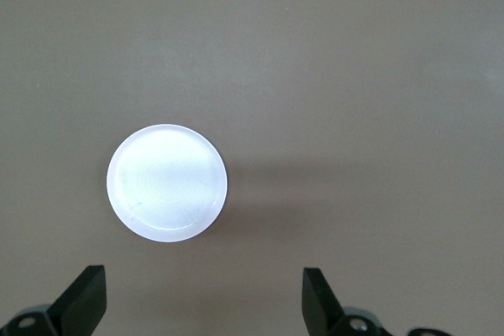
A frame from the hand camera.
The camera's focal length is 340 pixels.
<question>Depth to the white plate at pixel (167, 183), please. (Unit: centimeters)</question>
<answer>52.9</answer>
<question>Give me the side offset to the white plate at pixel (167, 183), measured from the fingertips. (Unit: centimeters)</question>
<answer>left by 8.3</answer>
